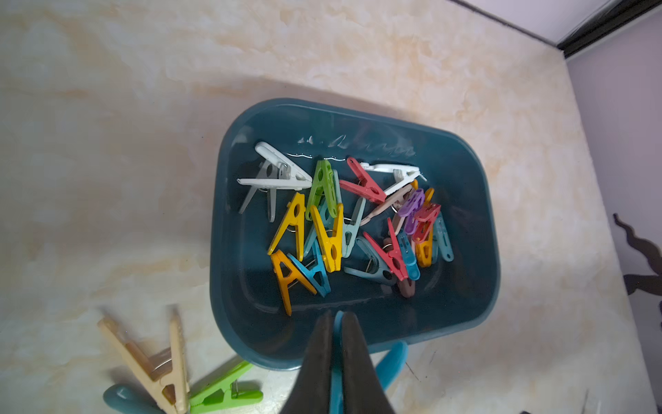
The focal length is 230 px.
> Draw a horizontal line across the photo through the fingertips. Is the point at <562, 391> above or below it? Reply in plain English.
In the photo, the point at <562, 391> is below the fingertips.
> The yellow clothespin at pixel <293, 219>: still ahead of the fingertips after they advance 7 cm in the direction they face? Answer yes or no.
Yes
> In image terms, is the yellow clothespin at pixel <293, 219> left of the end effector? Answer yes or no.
Yes
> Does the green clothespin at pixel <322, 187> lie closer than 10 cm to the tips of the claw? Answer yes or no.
No
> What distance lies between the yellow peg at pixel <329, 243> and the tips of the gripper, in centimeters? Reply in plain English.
The distance from the fingertips to the yellow peg at pixel <329, 243> is 10.3 cm.
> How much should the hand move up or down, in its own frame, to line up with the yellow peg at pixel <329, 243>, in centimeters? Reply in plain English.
The gripper's vertical error to the yellow peg at pixel <329, 243>, expressed in its own frame, is 3.2 cm down.
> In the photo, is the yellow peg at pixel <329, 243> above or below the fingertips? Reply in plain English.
In the photo, the yellow peg at pixel <329, 243> is above the fingertips.
